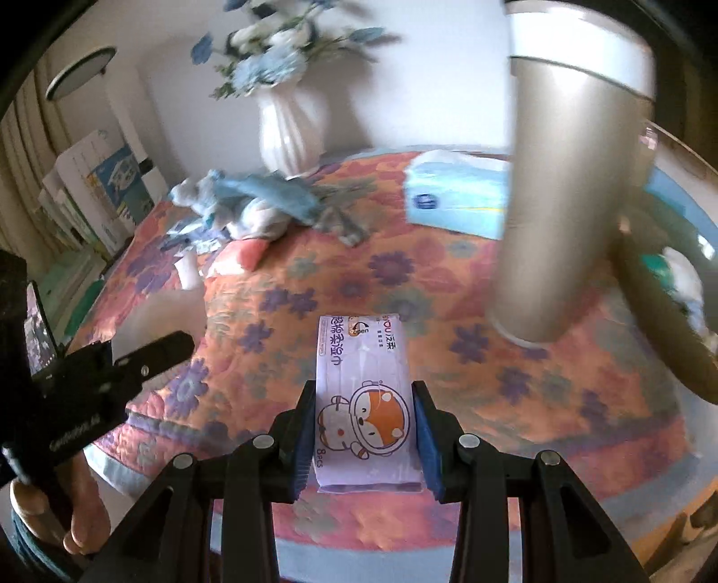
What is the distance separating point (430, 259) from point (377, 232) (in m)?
0.069

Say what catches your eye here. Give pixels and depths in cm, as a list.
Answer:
- orange-pink pouch (245,254): 26.2 cm
- tall gold cylinder (570,193): 8.7 cm
- blue tissue pack (453,202): 22.8 cm
- purple wet-wipe pack (361,404): 10.1 cm

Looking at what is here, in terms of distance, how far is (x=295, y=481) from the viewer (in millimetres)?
64

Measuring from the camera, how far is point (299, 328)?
0.714 feet

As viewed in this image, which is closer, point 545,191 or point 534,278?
point 545,191

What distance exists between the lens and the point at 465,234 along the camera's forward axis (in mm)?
254

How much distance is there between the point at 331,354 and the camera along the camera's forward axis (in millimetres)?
116

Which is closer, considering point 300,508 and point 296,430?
point 296,430

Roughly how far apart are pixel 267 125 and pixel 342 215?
0.774 ft

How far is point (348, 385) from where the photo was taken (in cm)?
10.6

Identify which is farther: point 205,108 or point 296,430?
point 205,108

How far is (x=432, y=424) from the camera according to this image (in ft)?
0.273

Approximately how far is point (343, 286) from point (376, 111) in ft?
1.363

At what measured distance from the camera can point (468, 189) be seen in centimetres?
21.3

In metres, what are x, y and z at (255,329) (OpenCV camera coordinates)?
(-0.090, 0.012, 0.224)

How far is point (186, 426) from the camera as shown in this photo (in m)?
0.175

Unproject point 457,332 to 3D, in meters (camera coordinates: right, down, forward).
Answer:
(0.069, 0.013, 0.192)

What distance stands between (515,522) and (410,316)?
16.2 centimetres
